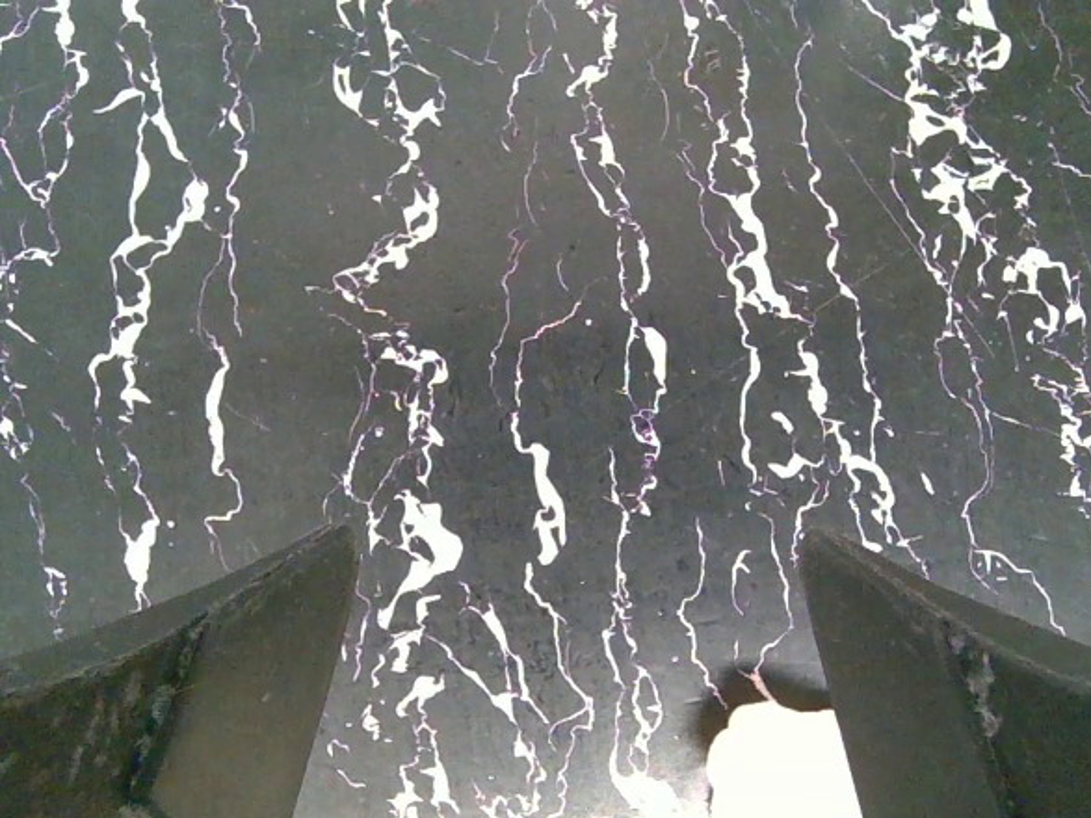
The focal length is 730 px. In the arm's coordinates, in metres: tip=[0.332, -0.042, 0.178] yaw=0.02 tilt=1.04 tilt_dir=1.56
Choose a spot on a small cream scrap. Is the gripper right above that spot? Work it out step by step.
Small cream scrap: pixel (790, 783)
Where the gripper would land: (565, 562)
Error right in the image ≈ 0.089 m
Error up in the image ≈ -0.087 m
Image right, in the arm's axes = (cos(yaw), sin(yaw)) = (cos(0.02), sin(0.02)) = (1.000, 0.020)
Image up, in the arm's axes = (-sin(yaw), cos(yaw)) = (-0.020, 1.000)
Move = error right × image right + error up × image up = 0.089 × (1.000, 0.020) + (-0.087) × (-0.020, 1.000) = (0.091, -0.085) m
New position = tip + move = (0.332, -0.042) + (0.091, -0.085) = (0.423, -0.127) m
Length of the move = √(0.091² + (-0.085)²) = 0.125 m
Lined up (within 0.02 m)? 0.125 ≥ 0.02, so no
